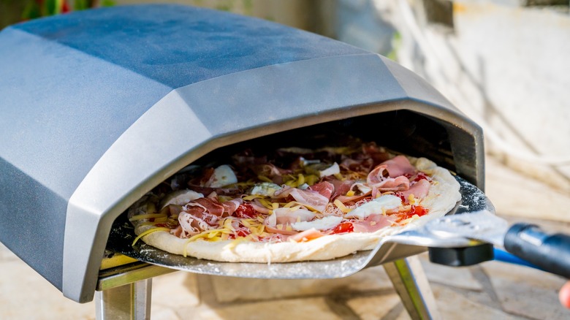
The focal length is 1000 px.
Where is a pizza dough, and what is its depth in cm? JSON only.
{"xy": [305, 248], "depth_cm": 83.2}
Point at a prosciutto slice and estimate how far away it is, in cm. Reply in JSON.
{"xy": [392, 174], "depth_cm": 98.1}
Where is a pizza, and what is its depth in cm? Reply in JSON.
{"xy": [291, 204], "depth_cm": 91.5}
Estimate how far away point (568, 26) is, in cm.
146.0
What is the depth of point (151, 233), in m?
0.870
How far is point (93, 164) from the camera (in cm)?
83.4
